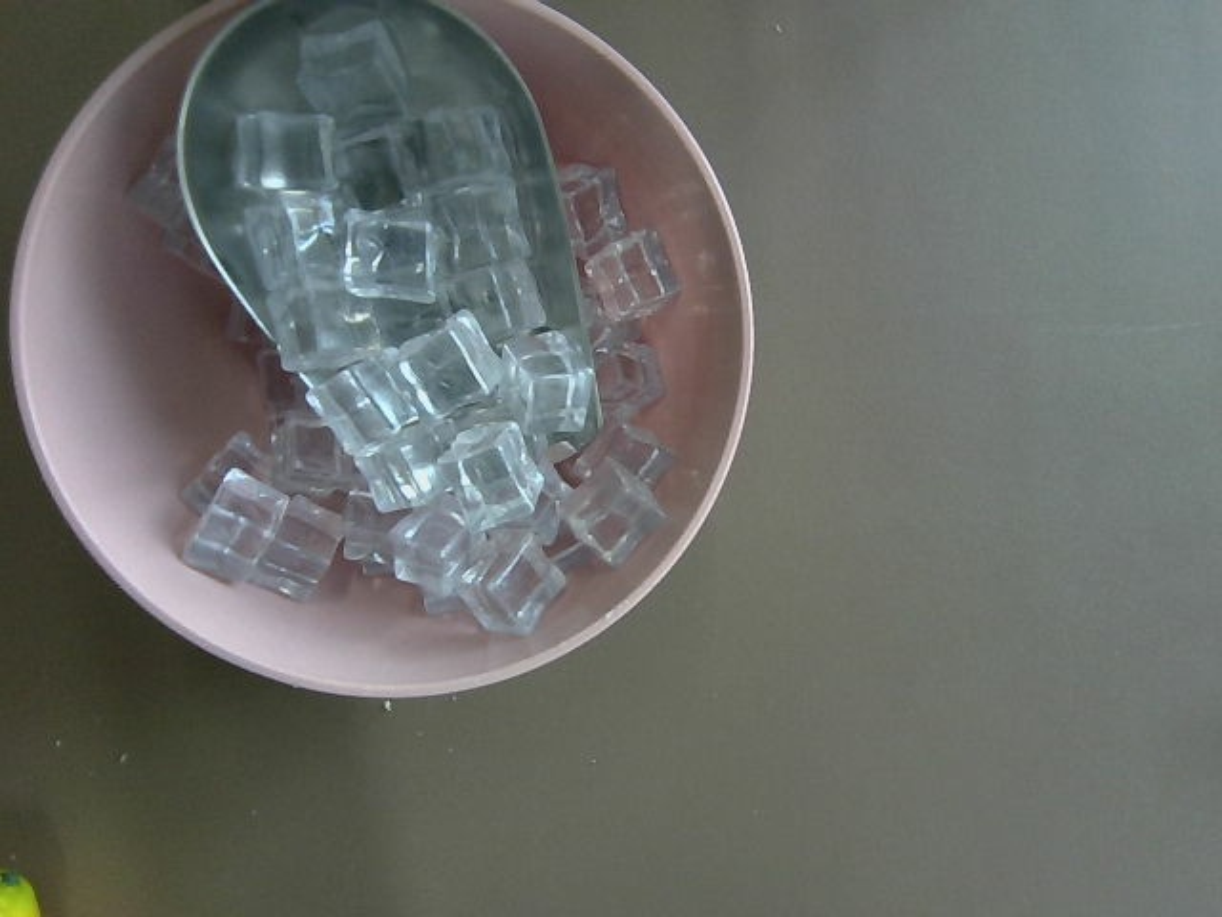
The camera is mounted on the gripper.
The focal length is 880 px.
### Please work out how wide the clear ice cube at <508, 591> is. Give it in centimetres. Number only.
2.6

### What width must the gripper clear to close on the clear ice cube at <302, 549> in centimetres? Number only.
1.9

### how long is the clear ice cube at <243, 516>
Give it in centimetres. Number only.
3.1

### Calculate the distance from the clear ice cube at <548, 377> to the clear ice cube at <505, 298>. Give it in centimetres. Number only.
2.6

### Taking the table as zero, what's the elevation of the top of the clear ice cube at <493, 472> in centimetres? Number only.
9.2

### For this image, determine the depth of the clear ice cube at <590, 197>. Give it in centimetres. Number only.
29.0

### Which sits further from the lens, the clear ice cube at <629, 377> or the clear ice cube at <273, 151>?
clear ice cube at <629, 377>

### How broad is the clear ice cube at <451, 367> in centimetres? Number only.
2.5

